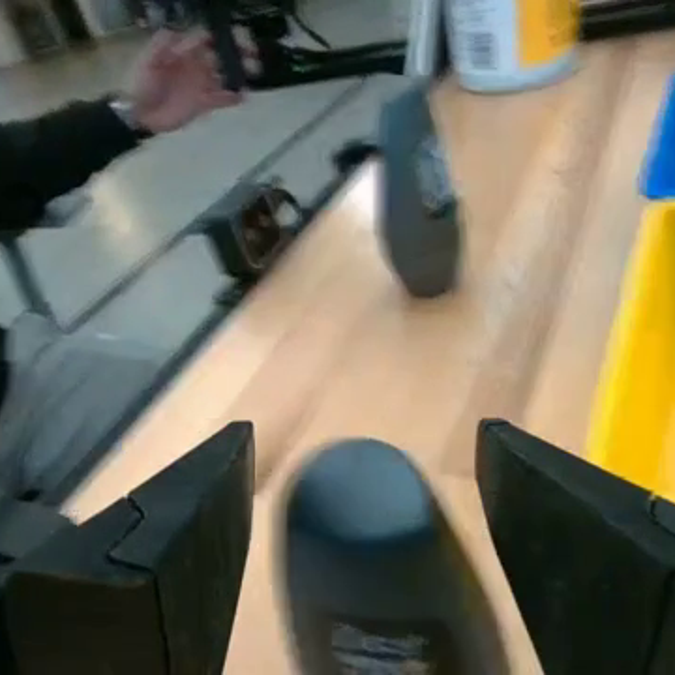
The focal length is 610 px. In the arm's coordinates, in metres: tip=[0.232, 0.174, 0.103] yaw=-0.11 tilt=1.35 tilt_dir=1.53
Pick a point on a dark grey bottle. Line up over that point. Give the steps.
Dark grey bottle: at (420, 214)
Where the gripper would land: below the picture
Error right in the picture ~ 0.032 m
Error up in the picture ~ 0.199 m
Picture right, in the arm's axes = (cos(yaw), sin(yaw)) = (cos(-0.11), sin(-0.11)) = (0.994, -0.110)
Picture up, in the arm's axes = (-sin(yaw), cos(yaw)) = (0.110, 0.994)
Move = error right * picture right + error up * picture up = 0.032 * (0.994, -0.110) + 0.199 * (0.110, 0.994) = (0.054, 0.194) m
Goal = tip + move = (0.232, 0.174) + (0.054, 0.194) = (0.286, 0.368) m
Distance to move = sqrt(0.054**2 + 0.194**2) = 0.201 m
Already lined up (within 0.02 m)? 0.201 >= 0.02, so no
